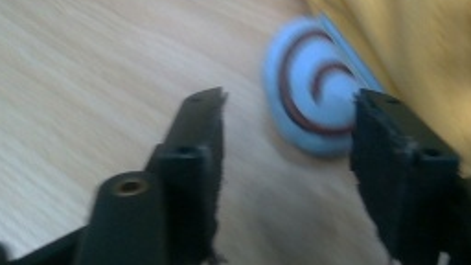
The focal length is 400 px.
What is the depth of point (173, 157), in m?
0.073
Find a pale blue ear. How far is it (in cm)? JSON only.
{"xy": [317, 72], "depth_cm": 12.3}
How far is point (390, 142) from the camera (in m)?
0.078
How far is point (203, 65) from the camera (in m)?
0.148
